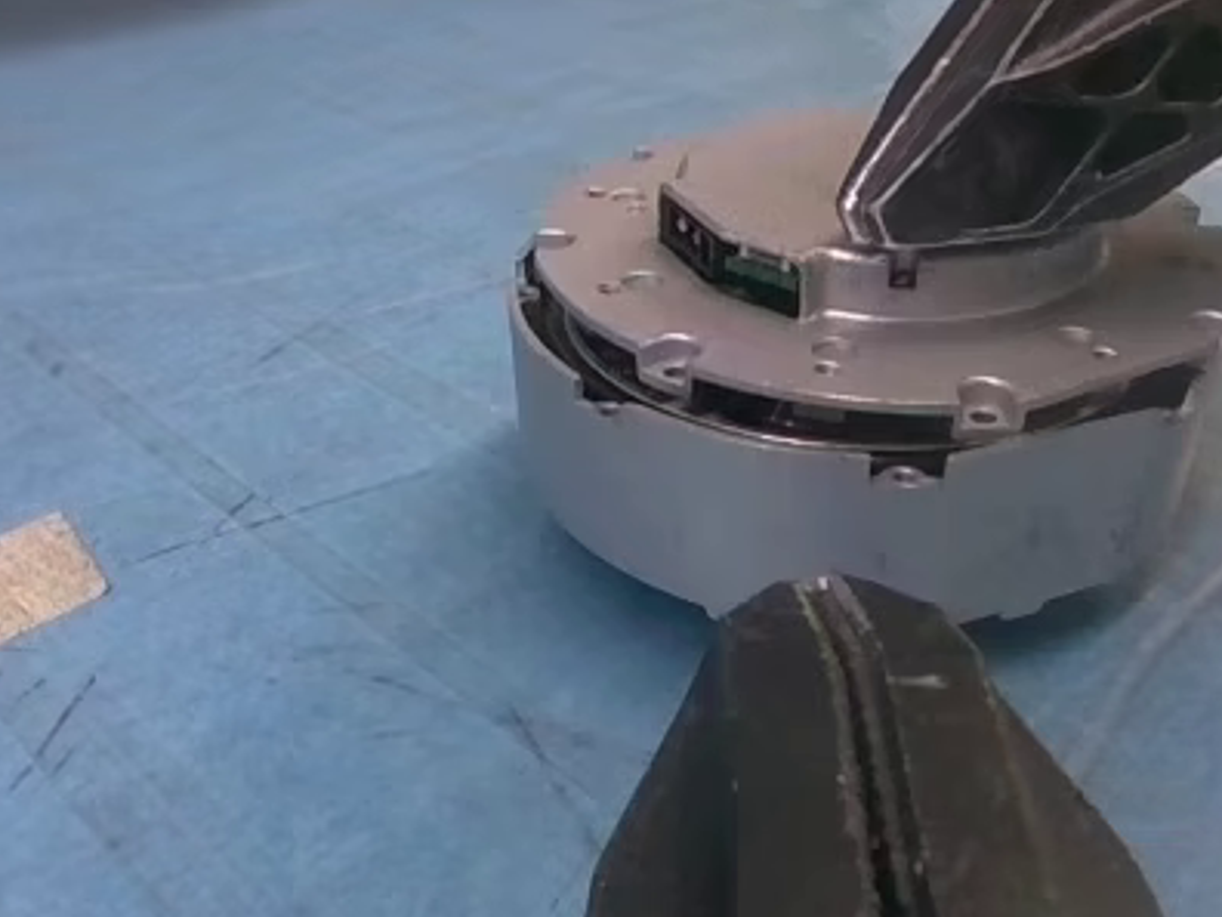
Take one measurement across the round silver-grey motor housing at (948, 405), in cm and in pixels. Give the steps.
Real size ≈ 8.5 cm
Endpoints: (516, 294), (1185, 467)
Size in pixels = sqrt((1185 - 516)^2 + (467 - 294)^2) = 691 px
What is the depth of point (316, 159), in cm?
30.0
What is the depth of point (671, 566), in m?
0.144
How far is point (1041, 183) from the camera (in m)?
0.134
